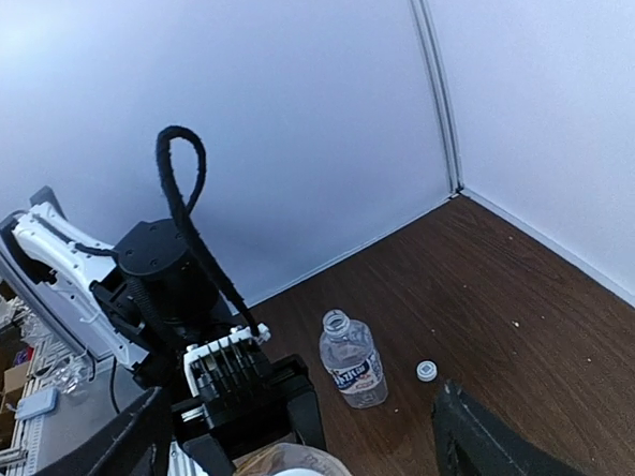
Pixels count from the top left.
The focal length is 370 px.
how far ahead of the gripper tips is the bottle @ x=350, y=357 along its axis 24.8 centimetres forward.
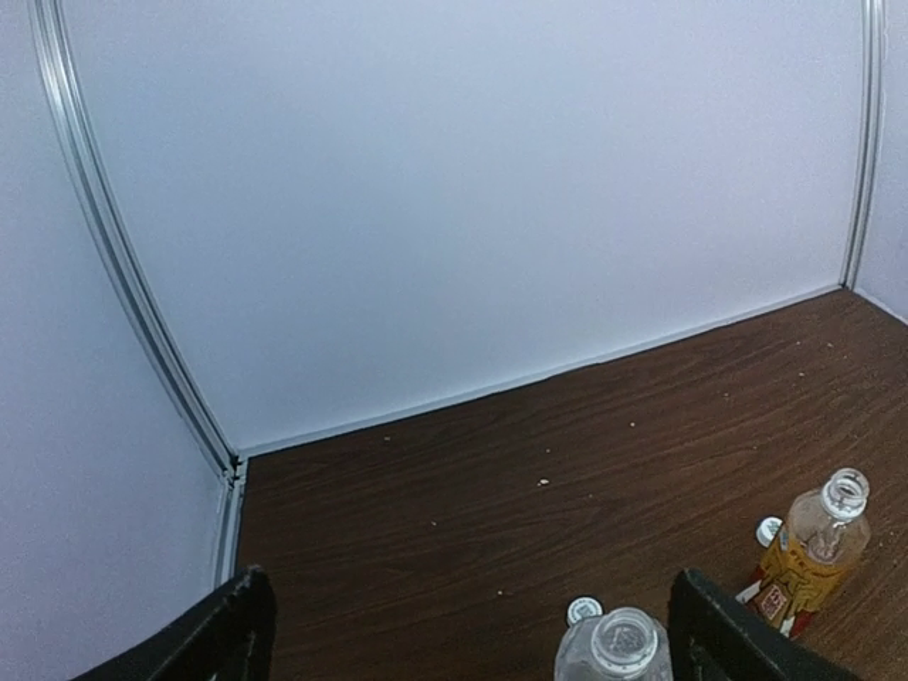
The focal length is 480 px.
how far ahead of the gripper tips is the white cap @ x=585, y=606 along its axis 18.1 centimetres forward.
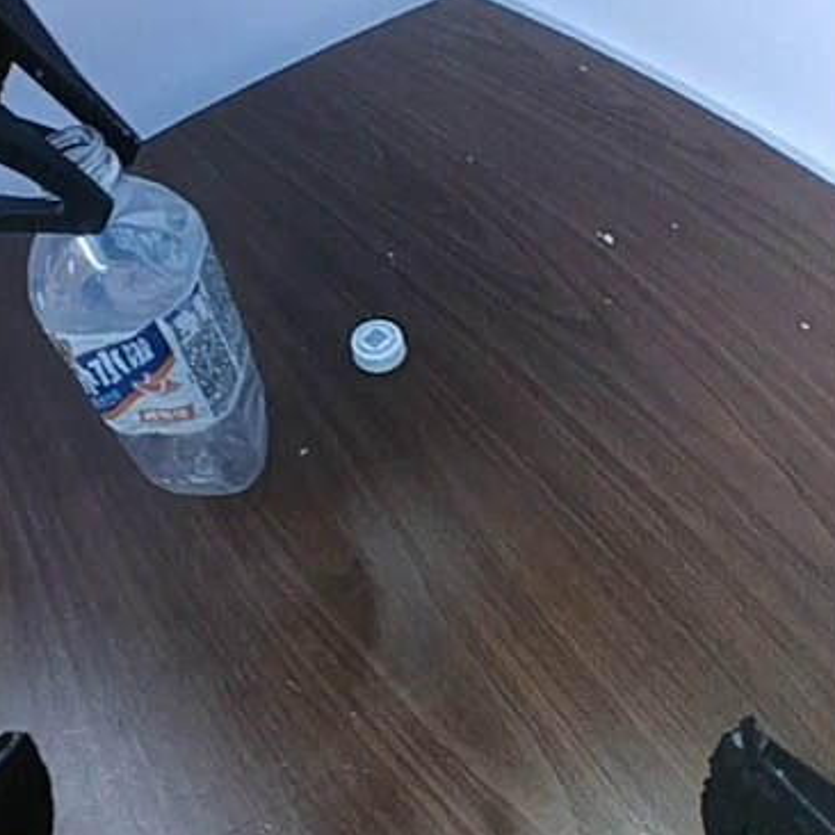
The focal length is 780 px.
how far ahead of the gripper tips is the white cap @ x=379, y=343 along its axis 35.8 centimetres forward.
